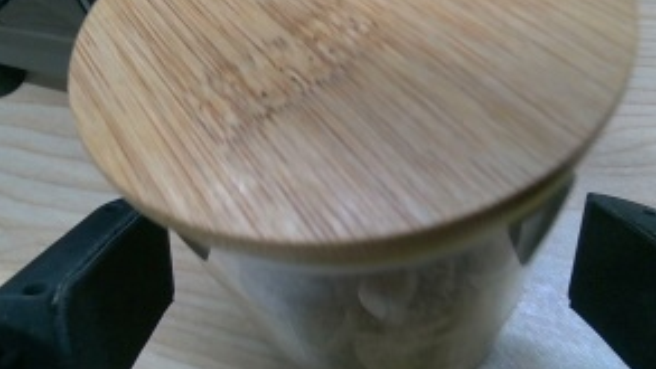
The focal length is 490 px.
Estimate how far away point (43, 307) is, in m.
0.060
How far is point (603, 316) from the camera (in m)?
0.087
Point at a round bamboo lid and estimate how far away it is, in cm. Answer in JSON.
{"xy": [350, 70], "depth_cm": 5.3}
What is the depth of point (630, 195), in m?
0.134
